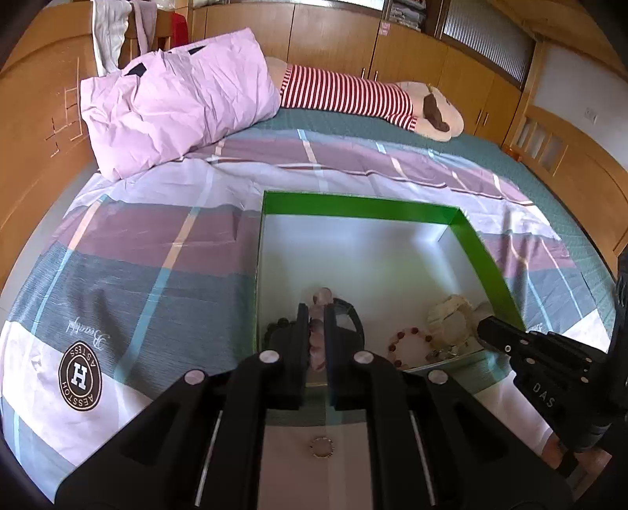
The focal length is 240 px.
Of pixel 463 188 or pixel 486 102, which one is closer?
pixel 463 188

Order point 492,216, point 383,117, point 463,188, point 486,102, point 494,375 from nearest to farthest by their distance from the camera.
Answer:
point 494,375 → point 492,216 → point 463,188 → point 383,117 → point 486,102

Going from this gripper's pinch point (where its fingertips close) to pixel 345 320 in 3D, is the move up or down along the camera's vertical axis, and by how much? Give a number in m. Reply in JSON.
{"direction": "down", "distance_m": 0.036}

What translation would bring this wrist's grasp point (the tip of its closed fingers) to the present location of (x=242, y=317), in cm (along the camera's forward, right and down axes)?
(10.4, -7.3, 3.5)

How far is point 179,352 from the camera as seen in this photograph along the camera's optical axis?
19.5cm

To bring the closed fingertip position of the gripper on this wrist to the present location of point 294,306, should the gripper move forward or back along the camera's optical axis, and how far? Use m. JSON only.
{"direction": "forward", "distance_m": 0.122}

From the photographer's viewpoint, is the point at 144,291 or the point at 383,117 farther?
the point at 383,117

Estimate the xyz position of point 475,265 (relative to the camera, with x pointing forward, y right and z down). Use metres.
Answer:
(0.271, 0.216, 0.020)

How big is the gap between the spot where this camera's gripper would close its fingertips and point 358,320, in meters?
0.112

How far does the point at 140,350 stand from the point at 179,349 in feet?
0.153

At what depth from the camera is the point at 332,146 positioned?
0.551 metres

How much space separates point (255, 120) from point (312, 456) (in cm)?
69.7

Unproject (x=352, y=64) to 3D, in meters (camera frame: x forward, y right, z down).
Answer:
(0.855, 0.176, -0.845)

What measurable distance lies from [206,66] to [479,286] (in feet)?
2.373

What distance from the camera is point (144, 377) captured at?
166mm

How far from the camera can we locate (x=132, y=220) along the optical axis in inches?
11.85

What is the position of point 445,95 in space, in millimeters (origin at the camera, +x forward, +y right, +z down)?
(956, 702, -823)

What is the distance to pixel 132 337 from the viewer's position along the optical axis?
191 millimetres

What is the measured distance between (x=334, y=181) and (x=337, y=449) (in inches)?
16.07

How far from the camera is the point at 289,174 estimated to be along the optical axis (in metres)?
0.428

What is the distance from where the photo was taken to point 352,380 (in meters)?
0.072

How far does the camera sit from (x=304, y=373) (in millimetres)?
74

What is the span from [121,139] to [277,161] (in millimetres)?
342

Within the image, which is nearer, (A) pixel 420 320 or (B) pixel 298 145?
(A) pixel 420 320

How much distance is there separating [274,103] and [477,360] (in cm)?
74.1

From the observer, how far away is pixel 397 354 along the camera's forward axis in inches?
8.84

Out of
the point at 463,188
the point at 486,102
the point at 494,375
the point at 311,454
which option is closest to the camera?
the point at 311,454
